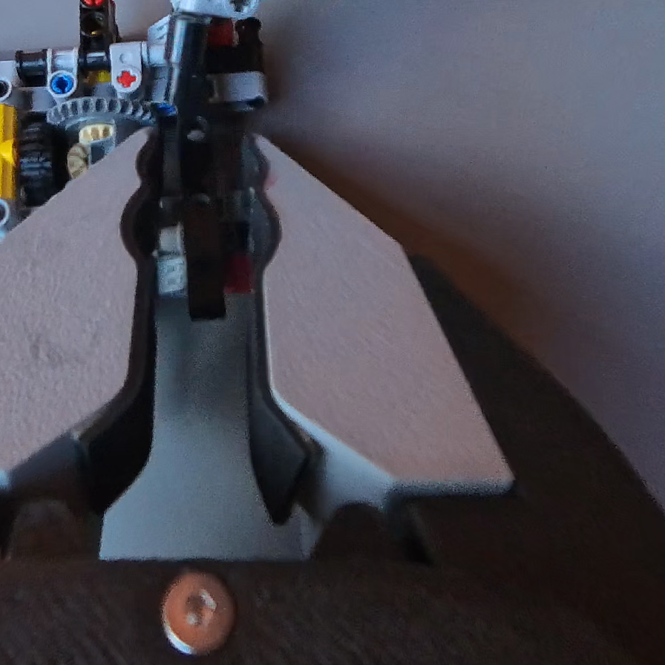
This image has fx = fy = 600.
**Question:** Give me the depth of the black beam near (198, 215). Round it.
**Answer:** 0.13 m

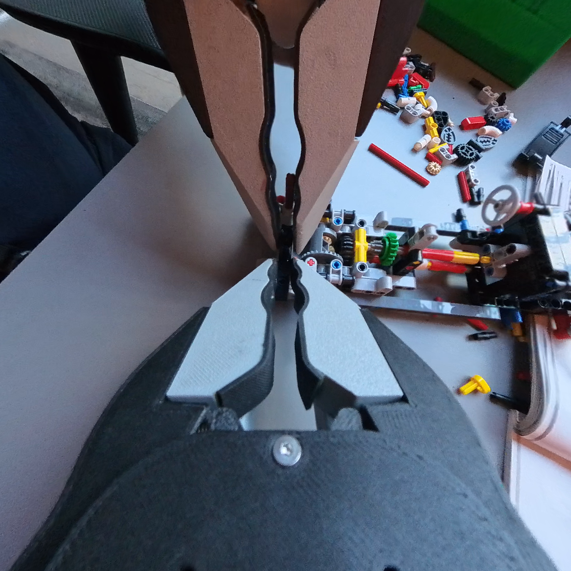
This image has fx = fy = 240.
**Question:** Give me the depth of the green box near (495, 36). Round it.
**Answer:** 0.26 m

